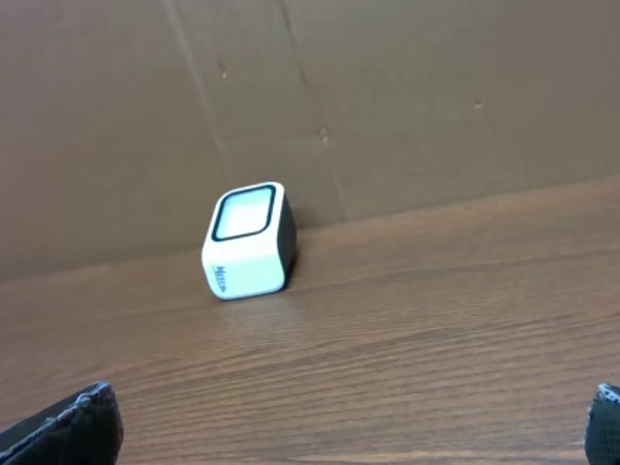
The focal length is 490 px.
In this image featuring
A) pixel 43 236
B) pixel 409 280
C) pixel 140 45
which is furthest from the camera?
pixel 43 236

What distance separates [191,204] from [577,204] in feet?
1.675

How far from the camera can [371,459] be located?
307 millimetres

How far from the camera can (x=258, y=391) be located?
0.402 meters

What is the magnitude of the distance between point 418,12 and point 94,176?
1.681ft

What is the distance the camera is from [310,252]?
0.605 metres

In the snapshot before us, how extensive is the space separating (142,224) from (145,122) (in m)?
0.160

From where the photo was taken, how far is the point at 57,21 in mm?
645

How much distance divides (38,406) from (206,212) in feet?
1.065

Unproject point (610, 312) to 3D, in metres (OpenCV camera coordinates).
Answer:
(0.234, 0.062, 0.355)

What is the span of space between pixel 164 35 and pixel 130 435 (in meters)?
0.463

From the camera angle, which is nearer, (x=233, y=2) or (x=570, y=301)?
(x=570, y=301)

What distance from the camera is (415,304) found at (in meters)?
0.441

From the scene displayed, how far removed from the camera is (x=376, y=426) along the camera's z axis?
0.329 meters

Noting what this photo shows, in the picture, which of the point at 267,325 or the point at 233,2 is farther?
the point at 233,2

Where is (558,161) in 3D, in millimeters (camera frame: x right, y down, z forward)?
(300, -85, 558)

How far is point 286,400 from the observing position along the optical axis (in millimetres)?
382

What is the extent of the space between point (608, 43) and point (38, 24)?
694 mm

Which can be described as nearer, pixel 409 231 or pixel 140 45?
pixel 409 231

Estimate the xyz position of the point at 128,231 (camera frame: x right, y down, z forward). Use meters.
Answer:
(-0.277, -0.001, 0.770)

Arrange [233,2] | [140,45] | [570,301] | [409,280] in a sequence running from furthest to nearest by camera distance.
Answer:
1. [140,45]
2. [233,2]
3. [409,280]
4. [570,301]

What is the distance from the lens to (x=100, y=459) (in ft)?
0.303

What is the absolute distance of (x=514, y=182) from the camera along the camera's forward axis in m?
0.582
